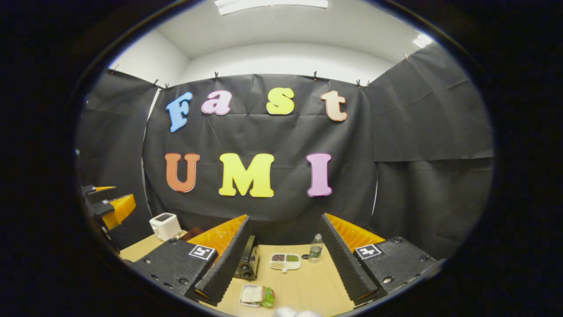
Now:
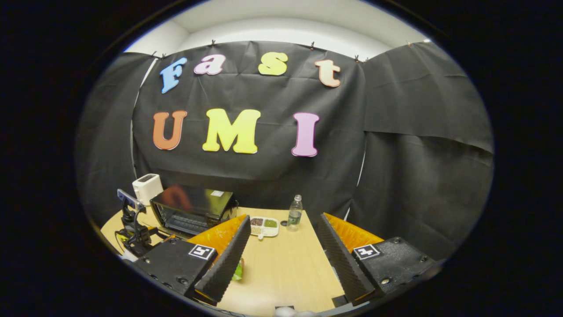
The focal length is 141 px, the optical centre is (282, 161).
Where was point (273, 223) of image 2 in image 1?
[295, 257]
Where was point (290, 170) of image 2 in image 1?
[306, 209]
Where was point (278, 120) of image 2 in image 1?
[292, 163]
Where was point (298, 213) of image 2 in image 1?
[319, 248]
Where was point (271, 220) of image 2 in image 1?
[292, 255]
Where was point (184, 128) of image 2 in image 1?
[198, 172]
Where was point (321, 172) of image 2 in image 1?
[336, 207]
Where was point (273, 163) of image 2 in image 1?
[291, 204]
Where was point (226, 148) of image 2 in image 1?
[242, 192]
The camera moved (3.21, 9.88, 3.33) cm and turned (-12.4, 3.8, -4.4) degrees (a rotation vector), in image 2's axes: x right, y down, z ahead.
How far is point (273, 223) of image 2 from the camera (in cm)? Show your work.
Same point in image 1: (295, 257)
Lens distortion: too large to triangulate
Depth ≈ 69.1 cm
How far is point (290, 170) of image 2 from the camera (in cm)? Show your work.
Same point in image 1: (306, 209)
Lens distortion: too large to triangulate
Depth ≈ 81.8 cm
